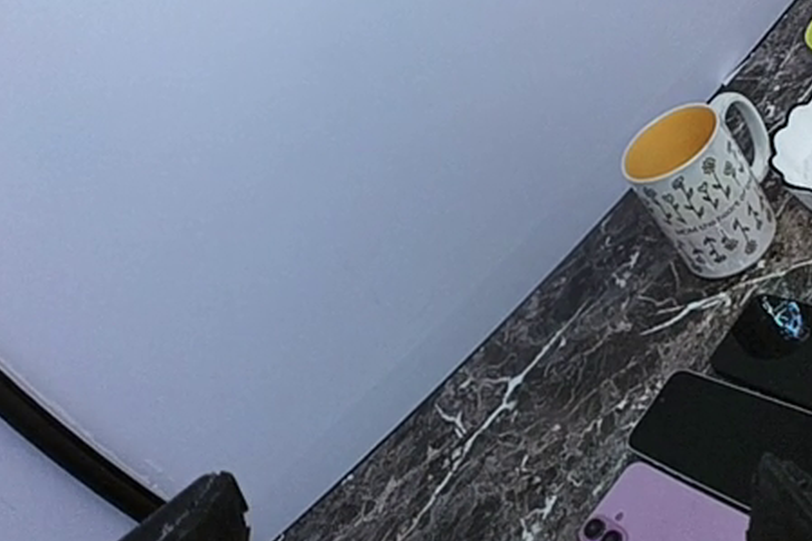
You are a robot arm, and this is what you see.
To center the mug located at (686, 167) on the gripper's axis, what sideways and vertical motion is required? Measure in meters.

Right 0.136 m and down 0.073 m

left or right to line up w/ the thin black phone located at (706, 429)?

Right

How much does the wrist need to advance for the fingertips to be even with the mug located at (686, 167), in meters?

0.325 m

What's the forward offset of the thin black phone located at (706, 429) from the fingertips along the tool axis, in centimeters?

21.0 cm

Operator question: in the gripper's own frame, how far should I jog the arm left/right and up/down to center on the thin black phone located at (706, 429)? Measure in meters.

Right 0.142 m and down 0.212 m

